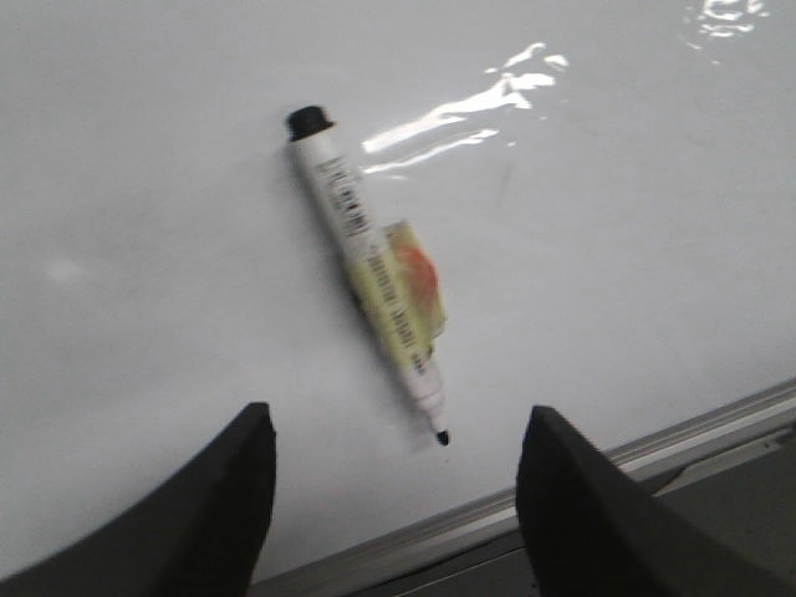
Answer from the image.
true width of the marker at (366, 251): 17 millimeters.
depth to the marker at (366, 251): 193 millimeters.
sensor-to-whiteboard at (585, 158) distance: 223 millimeters.
